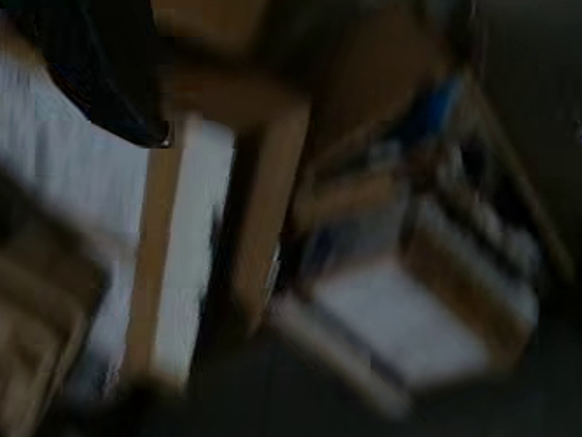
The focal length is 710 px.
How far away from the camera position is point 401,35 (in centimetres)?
90.7

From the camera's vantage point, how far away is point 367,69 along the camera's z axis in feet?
2.905

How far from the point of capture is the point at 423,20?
92.3cm

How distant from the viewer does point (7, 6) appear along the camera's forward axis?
0.082 m

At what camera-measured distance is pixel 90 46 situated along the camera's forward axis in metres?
0.083
